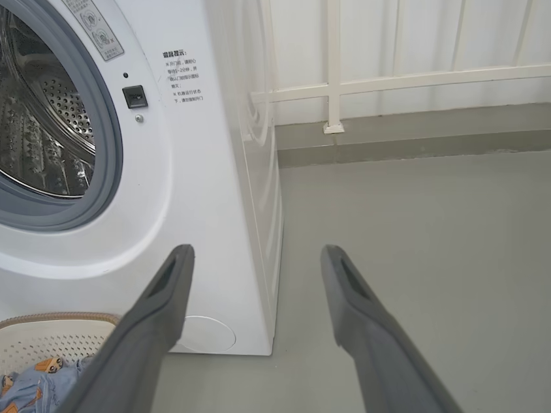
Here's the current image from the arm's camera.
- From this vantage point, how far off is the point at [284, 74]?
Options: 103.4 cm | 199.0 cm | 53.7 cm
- 103.4 cm
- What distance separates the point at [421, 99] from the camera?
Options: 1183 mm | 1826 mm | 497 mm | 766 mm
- 1183 mm
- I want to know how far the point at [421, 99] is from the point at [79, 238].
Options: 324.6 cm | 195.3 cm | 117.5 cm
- 117.5 cm
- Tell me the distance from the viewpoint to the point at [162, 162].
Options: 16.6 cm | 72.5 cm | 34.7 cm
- 34.7 cm
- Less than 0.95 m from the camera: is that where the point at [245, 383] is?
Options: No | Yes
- Yes
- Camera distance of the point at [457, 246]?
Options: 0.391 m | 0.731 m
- 0.731 m
